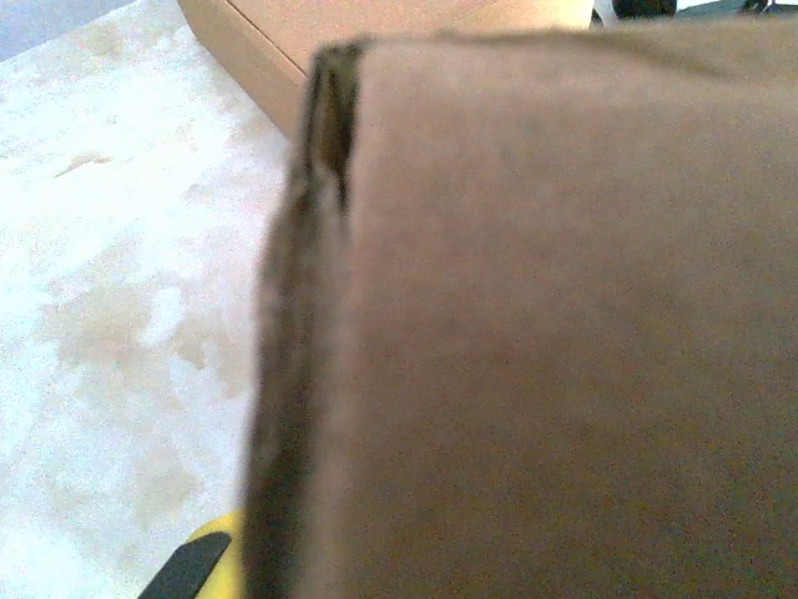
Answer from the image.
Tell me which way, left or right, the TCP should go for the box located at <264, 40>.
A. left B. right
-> A
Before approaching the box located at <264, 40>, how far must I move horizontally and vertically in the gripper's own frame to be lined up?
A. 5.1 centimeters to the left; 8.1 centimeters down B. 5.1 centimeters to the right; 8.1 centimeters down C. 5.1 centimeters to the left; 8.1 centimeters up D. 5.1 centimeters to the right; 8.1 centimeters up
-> C
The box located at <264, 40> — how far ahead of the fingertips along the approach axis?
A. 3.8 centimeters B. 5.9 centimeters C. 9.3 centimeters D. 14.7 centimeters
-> D
